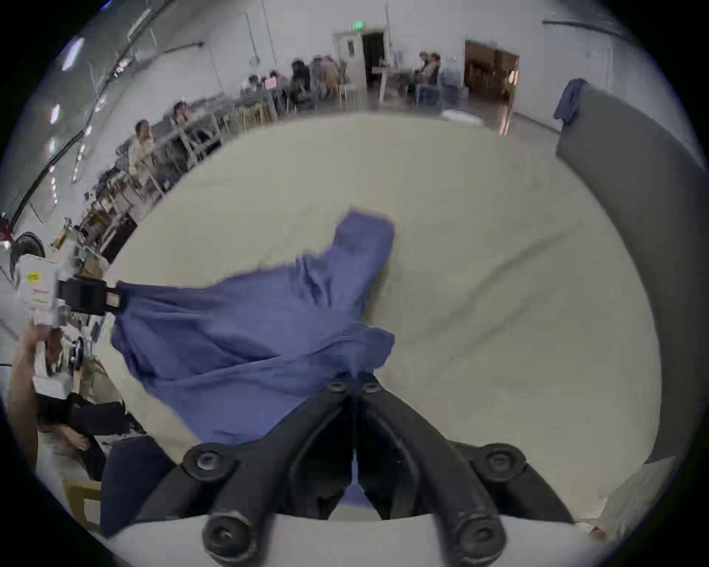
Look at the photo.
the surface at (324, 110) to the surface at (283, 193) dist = 428 cm.
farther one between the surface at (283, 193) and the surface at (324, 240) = The surface at (283, 193).
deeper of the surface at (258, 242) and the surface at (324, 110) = The surface at (324, 110).
